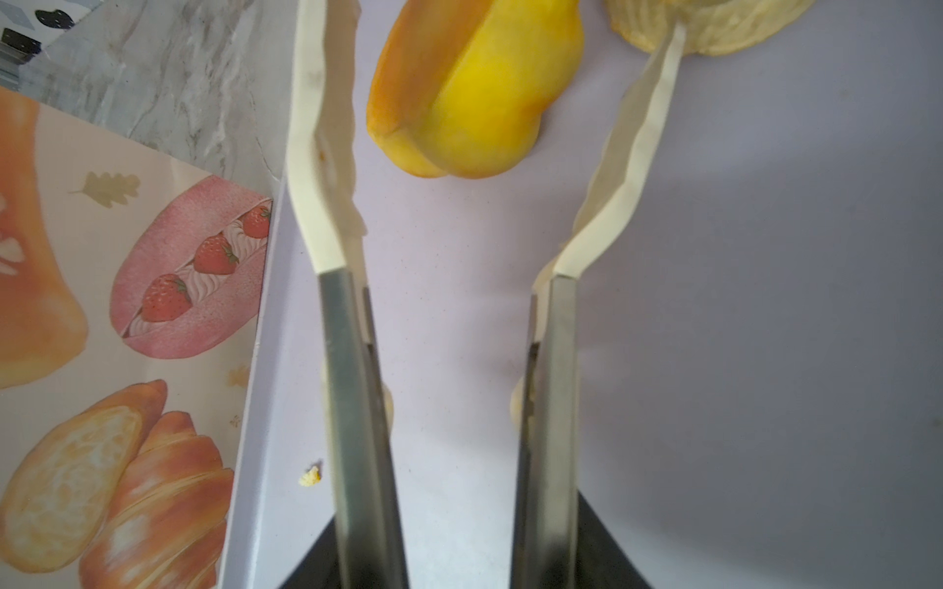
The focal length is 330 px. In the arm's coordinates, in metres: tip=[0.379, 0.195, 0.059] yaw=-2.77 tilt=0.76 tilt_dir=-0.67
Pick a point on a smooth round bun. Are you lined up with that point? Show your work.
Smooth round bun: pixel (732, 25)
Going straight down, the gripper lands at: (503, 446)
Error right in the picture ~ 0.081 m
Error up in the picture ~ 0.125 m
Picture right, in the arm's axes = (cos(yaw), sin(yaw)) = (cos(-2.77), sin(-2.77)) = (-0.932, -0.363)
Picture up, in the arm's axes = (-sin(yaw), cos(yaw)) = (0.363, -0.932)
Move = error right * picture right + error up * picture up = 0.081 * (-0.932, -0.363) + 0.125 * (0.363, -0.932) = (-0.030, -0.146) m
New position = tip + move = (0.379, 0.195) + (-0.030, -0.146) = (0.349, 0.049) m
Distance to move = sqrt((-0.030)**2 + (-0.146)**2) = 0.149 m
Lined up (within 0.02 m)? 0.149 >= 0.02, so no
